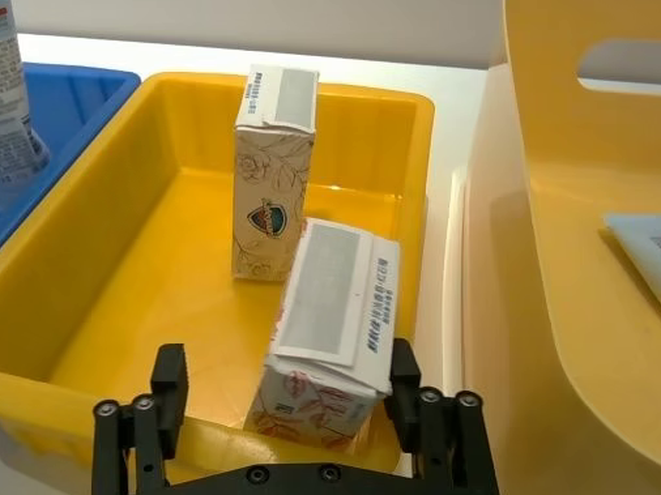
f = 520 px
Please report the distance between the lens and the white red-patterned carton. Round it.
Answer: Approx. 0.15m.
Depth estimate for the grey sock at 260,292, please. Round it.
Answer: Not visible.
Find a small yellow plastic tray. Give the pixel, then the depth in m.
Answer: 12,328, 0.22m
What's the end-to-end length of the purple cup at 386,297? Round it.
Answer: No purple cup in this image.
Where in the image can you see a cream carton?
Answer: 272,171
